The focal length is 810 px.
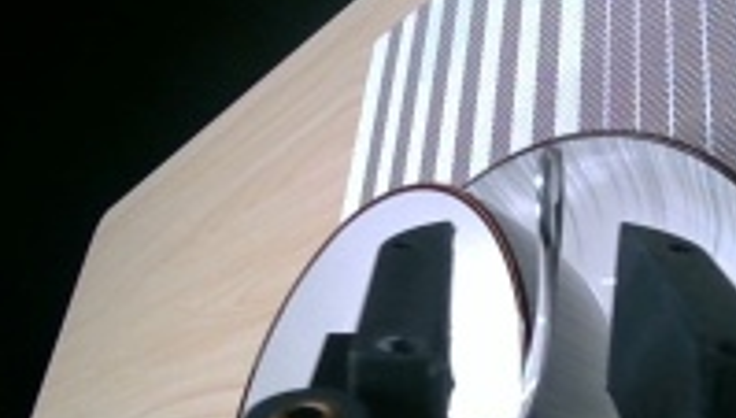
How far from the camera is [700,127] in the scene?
22.3 centimetres

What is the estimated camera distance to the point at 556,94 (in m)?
0.286

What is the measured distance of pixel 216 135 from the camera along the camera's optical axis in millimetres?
617

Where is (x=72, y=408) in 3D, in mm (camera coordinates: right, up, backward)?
(-231, -158, -655)

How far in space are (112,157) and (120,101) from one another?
4.10 inches

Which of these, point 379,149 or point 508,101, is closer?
point 508,101

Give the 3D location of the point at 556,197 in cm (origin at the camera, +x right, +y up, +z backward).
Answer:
(5.1, 0.3, -21.4)

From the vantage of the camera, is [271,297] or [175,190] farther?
[175,190]

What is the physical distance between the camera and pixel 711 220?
184 mm

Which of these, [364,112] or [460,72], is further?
[364,112]

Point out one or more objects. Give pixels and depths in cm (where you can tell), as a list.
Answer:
- bowl (704, 205): 18.3 cm
- thin handle (552, 220)

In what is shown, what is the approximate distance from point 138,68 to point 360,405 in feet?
4.958

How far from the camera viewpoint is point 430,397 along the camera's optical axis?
0.246 feet

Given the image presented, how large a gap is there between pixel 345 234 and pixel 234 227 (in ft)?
0.989

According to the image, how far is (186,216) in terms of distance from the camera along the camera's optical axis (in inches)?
23.41

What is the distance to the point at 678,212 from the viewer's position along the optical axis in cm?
19.6

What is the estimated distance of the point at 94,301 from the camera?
723 mm

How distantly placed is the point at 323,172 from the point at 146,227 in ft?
0.966
